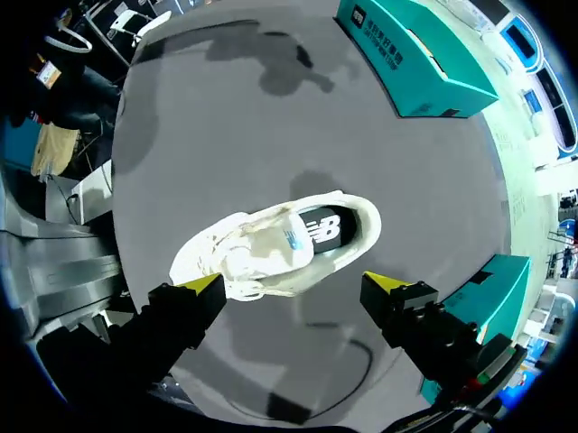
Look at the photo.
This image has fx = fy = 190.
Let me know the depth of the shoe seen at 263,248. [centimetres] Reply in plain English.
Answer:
Around 21.1 centimetres.
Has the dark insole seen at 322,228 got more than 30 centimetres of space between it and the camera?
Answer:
no
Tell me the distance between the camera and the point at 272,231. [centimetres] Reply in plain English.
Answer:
Maybe 20.7 centimetres.
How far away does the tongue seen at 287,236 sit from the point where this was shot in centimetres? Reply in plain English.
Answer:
It's 20.9 centimetres away.
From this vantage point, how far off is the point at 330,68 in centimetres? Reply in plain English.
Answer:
That's 30.9 centimetres.
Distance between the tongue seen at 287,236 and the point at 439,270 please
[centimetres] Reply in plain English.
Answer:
Straight line: 32.7 centimetres.
